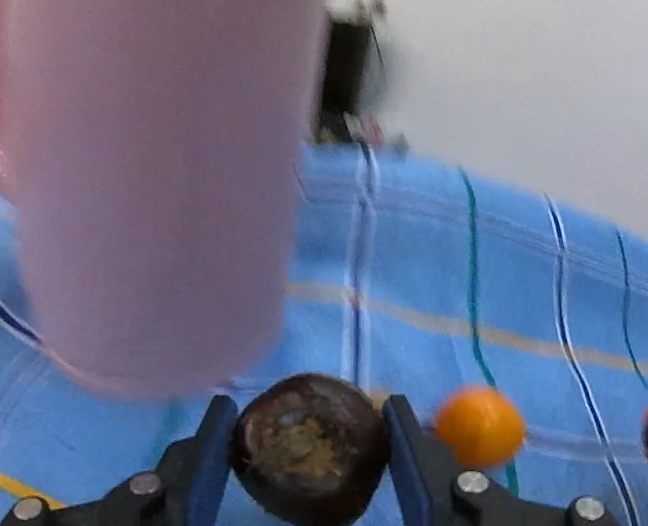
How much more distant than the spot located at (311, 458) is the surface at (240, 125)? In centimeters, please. 2.6 centimetres.
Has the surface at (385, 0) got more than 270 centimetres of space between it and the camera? No.
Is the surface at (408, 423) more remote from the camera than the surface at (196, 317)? No.
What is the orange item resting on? The orange item is resting on a blue cloth with stripes.
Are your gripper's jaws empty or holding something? They are holding a dark, round object between them.
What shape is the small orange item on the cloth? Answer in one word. Round
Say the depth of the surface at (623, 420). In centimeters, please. 19.3 centimetres.
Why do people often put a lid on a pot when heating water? A lid traps heat and steam, so the water boils faster.
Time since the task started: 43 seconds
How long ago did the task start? The task started 43 seconds ago.
